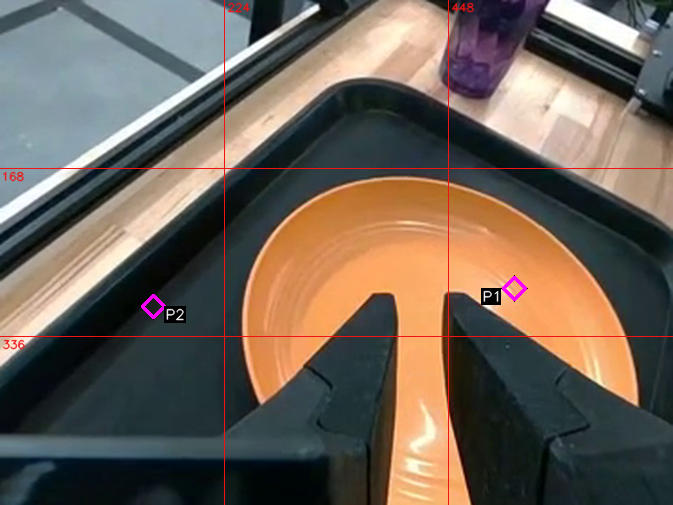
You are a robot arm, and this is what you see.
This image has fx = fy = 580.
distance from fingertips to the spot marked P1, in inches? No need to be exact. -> 13 inches
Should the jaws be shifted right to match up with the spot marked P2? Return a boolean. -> false
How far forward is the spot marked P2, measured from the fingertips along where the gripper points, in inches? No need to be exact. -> 9 inches
